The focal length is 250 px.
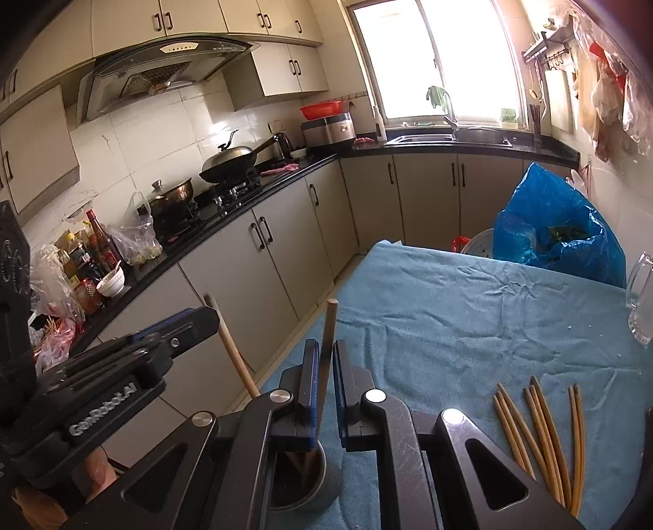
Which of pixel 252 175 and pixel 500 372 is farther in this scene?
pixel 252 175

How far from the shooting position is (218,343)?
3.129 feet

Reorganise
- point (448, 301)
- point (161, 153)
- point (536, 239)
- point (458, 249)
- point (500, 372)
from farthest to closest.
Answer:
1. point (161, 153)
2. point (458, 249)
3. point (536, 239)
4. point (448, 301)
5. point (500, 372)

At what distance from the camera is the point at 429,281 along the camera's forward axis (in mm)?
416

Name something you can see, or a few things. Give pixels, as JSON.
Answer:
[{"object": "chopstick", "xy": [329, 338]}]

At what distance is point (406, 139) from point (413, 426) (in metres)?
1.635

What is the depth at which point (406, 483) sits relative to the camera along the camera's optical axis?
0.043 m

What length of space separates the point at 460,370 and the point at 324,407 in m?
0.180

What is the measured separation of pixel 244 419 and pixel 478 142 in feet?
5.003

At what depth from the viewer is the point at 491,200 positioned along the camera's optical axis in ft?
3.493

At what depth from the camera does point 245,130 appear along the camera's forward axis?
142.7cm

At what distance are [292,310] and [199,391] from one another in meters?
0.640

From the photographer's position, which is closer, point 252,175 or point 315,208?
point 252,175

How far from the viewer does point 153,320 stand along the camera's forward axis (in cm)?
70.0

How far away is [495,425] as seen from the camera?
198 millimetres

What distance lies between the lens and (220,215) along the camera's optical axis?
920mm

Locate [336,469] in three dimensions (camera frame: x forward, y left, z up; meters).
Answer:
(0.201, -0.014, -0.189)

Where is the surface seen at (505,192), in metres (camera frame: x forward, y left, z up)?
(0.986, -0.956, 0.466)
